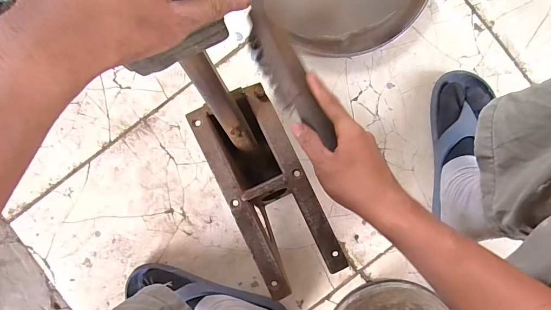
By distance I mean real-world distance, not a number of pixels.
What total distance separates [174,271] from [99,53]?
41.0cm

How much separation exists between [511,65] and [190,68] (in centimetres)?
50.0

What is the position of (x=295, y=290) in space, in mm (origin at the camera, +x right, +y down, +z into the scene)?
(33, 217, 548)

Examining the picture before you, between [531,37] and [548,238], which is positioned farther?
[531,37]

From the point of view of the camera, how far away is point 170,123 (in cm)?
56.1

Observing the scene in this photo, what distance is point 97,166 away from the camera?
0.57 m

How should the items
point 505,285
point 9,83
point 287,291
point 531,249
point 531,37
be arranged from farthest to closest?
point 531,37, point 287,291, point 531,249, point 505,285, point 9,83

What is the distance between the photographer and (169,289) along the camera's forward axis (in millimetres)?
391

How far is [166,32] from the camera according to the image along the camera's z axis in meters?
0.22

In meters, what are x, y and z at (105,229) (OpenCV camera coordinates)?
(-0.271, 0.119, 0.564)

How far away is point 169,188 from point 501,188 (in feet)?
1.52

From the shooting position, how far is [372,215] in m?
0.29

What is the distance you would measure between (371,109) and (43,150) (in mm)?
526

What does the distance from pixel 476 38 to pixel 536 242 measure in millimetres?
385

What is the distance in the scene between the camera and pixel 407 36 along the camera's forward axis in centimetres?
53.5

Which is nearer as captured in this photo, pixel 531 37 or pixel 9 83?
pixel 9 83

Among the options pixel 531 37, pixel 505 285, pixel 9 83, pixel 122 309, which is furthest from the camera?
pixel 531 37

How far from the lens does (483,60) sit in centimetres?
52.8

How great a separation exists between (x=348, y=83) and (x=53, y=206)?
517mm

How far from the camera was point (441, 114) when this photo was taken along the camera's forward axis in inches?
19.62

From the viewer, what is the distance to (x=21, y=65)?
0.17 meters

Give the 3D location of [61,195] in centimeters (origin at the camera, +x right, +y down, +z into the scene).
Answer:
(-34.5, 6.5, 57.1)

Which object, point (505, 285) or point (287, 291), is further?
point (287, 291)
